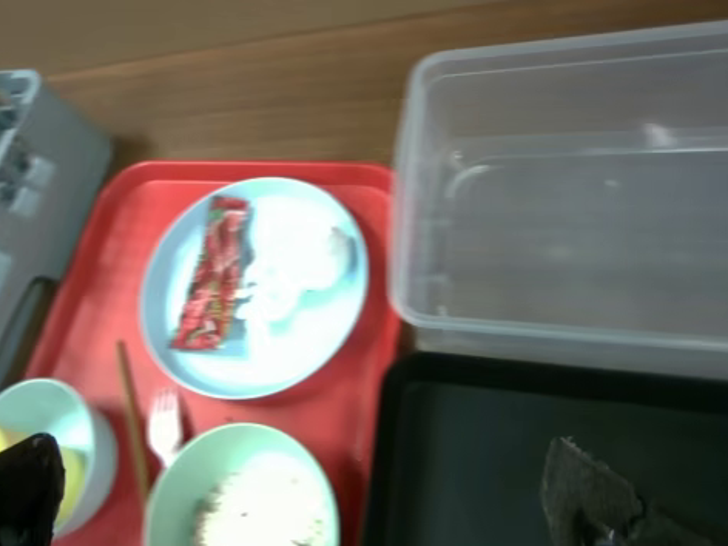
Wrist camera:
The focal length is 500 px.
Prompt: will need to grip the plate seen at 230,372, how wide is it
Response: My estimate is 18.4 cm.

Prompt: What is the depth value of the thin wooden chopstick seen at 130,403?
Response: The thin wooden chopstick seen at 130,403 sits about 38.8 cm away.

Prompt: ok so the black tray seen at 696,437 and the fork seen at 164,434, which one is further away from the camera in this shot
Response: The fork is the more distant one.

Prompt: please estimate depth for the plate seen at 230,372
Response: Looks like 37.7 cm.

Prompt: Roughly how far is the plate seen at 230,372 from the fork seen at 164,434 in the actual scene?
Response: Around 6.5 cm, point to point.

